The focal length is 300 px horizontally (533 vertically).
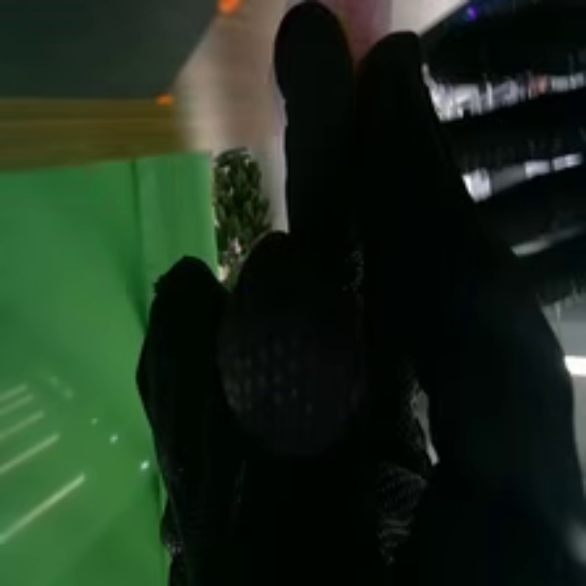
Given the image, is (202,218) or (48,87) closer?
(48,87)

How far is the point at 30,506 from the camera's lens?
0.920m

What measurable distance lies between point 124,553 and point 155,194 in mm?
792

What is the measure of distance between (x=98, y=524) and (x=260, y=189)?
6.791 feet

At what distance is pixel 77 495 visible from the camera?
1.009 metres

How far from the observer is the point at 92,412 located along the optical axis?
1.046 metres

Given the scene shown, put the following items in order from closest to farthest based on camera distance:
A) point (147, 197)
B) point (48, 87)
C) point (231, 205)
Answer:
1. point (48, 87)
2. point (147, 197)
3. point (231, 205)

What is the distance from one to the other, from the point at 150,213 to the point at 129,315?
9.69 inches

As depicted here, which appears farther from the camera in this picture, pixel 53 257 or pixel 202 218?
pixel 202 218

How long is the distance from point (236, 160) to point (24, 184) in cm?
180.6

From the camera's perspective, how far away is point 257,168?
9.162 feet

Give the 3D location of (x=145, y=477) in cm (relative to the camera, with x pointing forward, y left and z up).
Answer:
(116.2, 59.6, -41.5)

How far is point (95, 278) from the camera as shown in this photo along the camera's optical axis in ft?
3.475

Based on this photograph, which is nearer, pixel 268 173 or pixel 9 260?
pixel 9 260

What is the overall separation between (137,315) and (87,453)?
318mm

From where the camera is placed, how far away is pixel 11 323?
88.9cm

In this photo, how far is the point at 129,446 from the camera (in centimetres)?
112.9

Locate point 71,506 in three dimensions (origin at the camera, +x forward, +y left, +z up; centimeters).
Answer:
(99.8, 76.3, -41.3)

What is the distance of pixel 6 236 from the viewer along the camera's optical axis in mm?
882

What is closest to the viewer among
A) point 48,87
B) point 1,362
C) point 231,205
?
point 48,87

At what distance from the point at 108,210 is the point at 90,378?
1.143ft

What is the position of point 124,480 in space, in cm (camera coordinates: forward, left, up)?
(111.3, 65.1, -40.4)

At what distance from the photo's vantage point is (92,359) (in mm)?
1049
